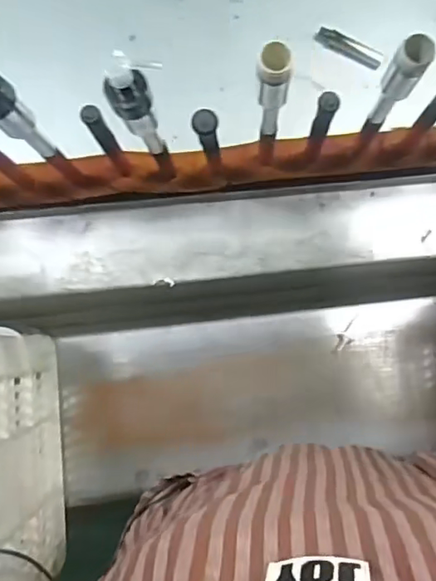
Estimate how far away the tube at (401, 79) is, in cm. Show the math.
Edges: (428, 35), (368, 122)
Real size ~ 8.7 cm
Apparent size = sqrt((428 - 368)**2 + (122 - 35)**2) = 106 px
Focal length ~ 520 px
Depth = focal length * real size / apparent size = 520 * 8.7 / 106 = 42.7 cm
